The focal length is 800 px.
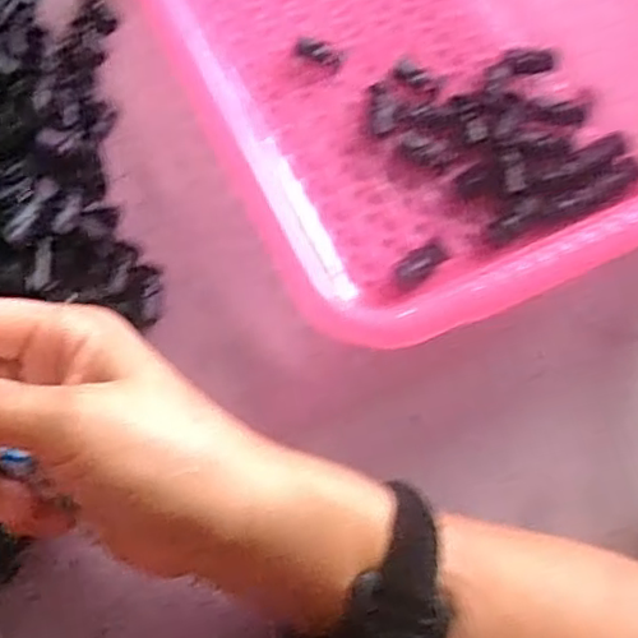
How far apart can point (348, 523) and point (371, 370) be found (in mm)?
108

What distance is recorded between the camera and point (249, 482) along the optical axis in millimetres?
255

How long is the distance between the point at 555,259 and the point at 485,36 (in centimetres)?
17.4

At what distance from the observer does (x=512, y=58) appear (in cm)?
41.1

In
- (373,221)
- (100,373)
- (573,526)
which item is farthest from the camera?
(373,221)

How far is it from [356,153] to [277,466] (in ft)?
0.614

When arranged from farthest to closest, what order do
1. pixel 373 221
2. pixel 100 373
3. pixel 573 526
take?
1. pixel 373 221
2. pixel 573 526
3. pixel 100 373

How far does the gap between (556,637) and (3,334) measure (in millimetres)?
213

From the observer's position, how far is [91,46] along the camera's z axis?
0.409m

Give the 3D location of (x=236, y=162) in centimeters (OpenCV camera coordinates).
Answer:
(-3.3, -6.2, 31.2)

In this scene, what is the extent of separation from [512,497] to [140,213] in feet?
0.698

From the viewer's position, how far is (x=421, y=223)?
38.7cm

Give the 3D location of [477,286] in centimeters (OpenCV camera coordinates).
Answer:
(5.7, -1.3, 29.7)

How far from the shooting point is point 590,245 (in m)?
0.302

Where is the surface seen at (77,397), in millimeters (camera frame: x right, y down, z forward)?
(-75, 24, 244)

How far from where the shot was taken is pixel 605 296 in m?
0.364

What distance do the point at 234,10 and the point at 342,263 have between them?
15.5 centimetres

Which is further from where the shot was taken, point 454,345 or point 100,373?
point 454,345

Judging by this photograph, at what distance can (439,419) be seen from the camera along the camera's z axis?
35.9 cm

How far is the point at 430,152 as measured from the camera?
0.392 metres

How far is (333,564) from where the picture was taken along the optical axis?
26.5cm

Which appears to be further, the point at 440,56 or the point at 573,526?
the point at 440,56
